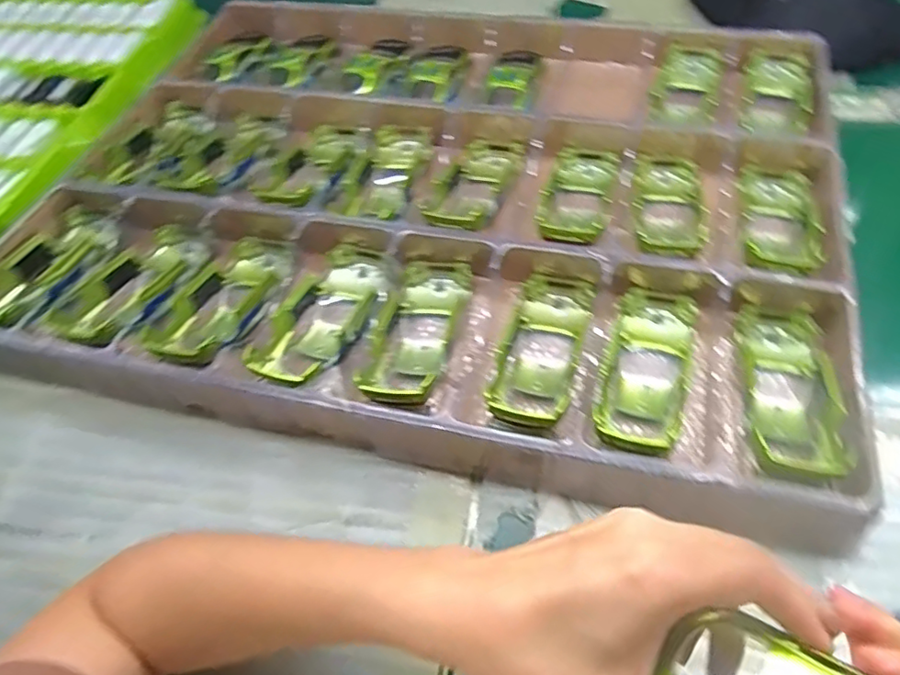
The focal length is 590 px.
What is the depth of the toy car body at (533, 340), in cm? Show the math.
Endpoints: (560, 275), (520, 426)
True size ≈ 10.9 cm
Apparent size = sqrt((560 - 520)^2 + (426 - 275)^2) = 156 px
Depth = focal length * true size / apparent size = 590 * 10.9 / 156 = 41.2 cm
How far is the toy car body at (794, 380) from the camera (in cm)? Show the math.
Endpoints: (780, 311), (806, 478)
True size ≈ 10.9 cm
Apparent size = sqrt((806 - 780)^2 + (478 - 311)^2) = 169 px
Depth = focal length * true size / apparent size = 590 * 10.9 / 169 = 38.1 cm
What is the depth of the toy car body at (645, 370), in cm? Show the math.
Endpoints: (661, 293), (630, 451)
True size ≈ 10.8 cm
Apparent size = sqrt((661 - 630)^2 + (451 - 293)^2) = 161 px
Depth = focal length * true size / apparent size = 590 * 10.8 / 161 = 39.6 cm
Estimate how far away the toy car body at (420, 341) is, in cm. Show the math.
Endpoints: (440, 263), (387, 403)
True size ≈ 10.9 cm
Apparent size = sqrt((440 - 387)^2 + (403 - 263)^2) = 150 px
Depth = focal length * true size / apparent size = 590 * 10.9 / 150 = 42.9 cm
